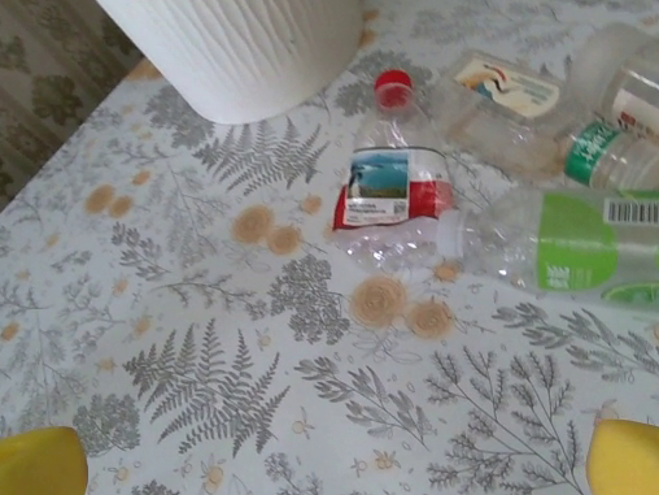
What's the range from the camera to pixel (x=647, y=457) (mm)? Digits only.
78
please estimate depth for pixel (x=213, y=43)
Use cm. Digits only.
44.1
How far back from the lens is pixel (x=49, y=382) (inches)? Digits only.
17.5
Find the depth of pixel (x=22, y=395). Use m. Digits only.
0.449
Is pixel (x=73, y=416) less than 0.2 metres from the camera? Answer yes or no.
No.
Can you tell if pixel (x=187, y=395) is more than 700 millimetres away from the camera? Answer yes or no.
No.
